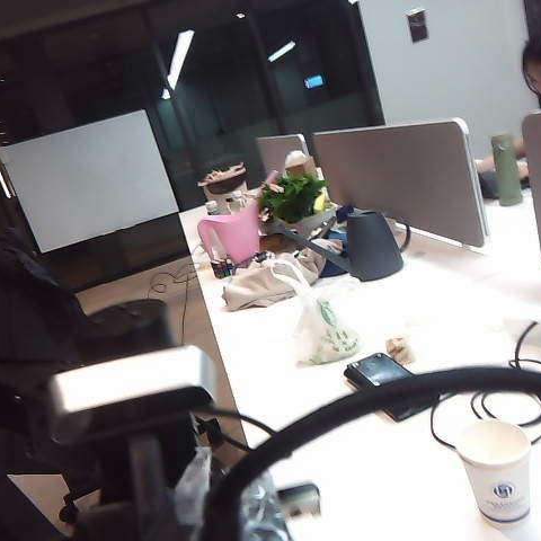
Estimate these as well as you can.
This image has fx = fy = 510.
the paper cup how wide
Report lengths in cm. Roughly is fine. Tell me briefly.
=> 7 centimetres wide.
